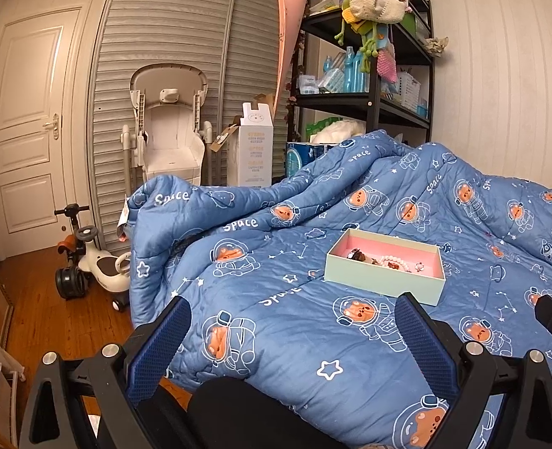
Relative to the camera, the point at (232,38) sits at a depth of 142.3 centimeters.
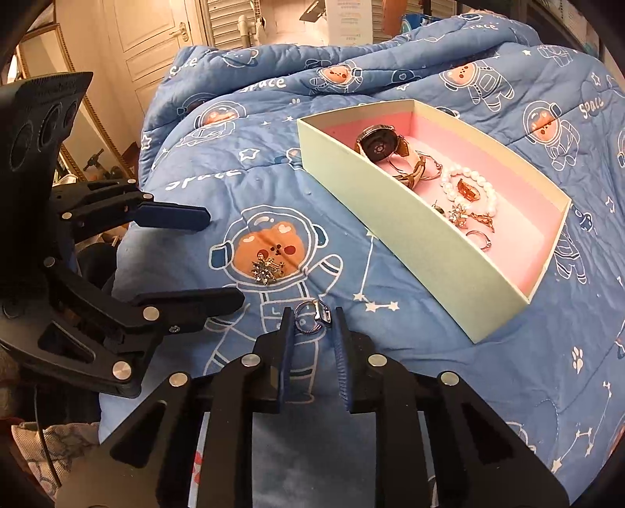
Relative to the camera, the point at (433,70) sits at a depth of 26.2 centimeters.
